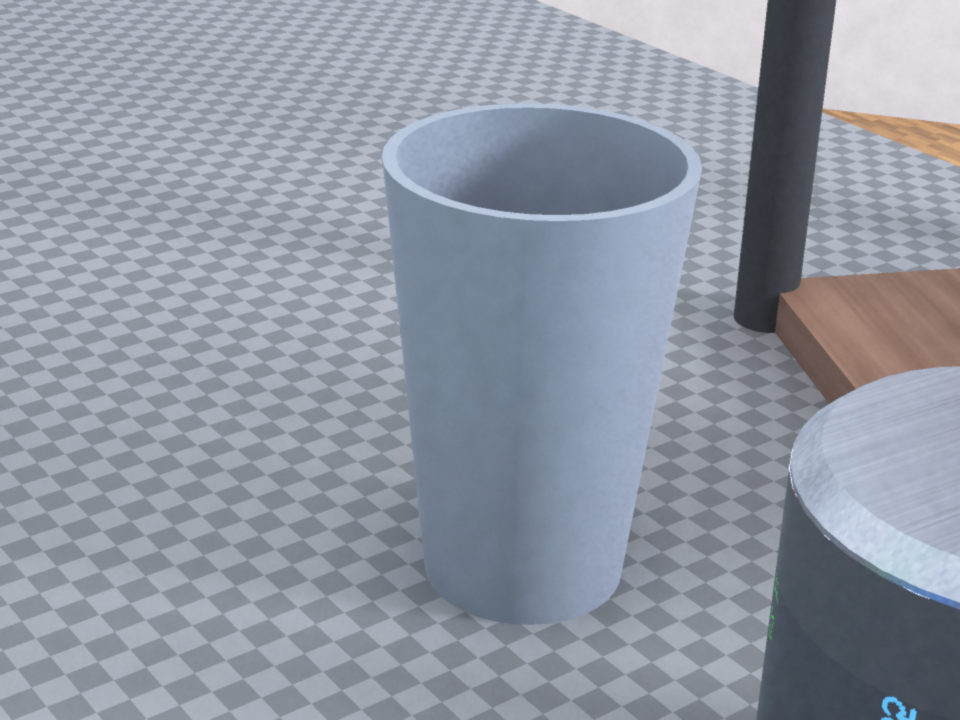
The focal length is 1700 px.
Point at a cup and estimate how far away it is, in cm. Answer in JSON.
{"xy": [533, 341], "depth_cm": 36.3}
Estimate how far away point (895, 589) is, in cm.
22.5
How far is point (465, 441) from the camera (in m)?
0.383
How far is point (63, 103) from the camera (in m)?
0.719
